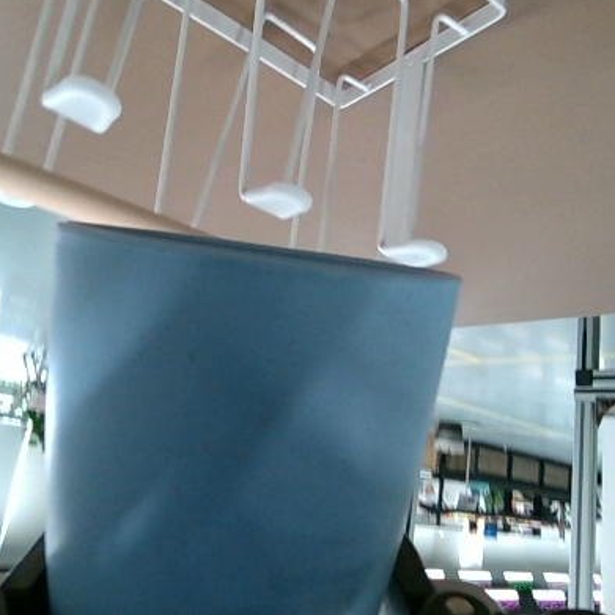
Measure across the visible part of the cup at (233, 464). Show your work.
Real size ~ 6.1 cm
Edge pixels: (47, 442), (417, 486)
Size in the image = sqrt((417 - 47)**2 + (486 - 442)**2) = 373 px
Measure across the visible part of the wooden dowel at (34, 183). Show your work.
Real size ~ 1.4 cm
Edge pixels: (26, 204), (40, 169)
Size in the image = sqrt((40 - 26)**2 + (204 - 169)**2) = 38 px
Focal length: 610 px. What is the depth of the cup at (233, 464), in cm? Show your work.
Depth = focal length * real size / size in the image = 610 * 6.1 / 373 = 10.0 cm
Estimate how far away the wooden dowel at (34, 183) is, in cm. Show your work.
Depth = focal length * real size / size in the image = 610 * 1.4 / 38 = 22.5 cm
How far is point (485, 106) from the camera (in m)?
0.412
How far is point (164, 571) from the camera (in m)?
0.097
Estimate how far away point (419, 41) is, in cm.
36.0
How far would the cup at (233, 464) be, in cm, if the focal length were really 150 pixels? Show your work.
Depth = focal length * real size / size in the image = 150 * 6.1 / 373 = 2.5 cm
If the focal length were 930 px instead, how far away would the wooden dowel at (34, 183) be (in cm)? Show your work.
Depth = focal length * real size / size in the image = 930 * 1.4 / 38 = 34.3 cm
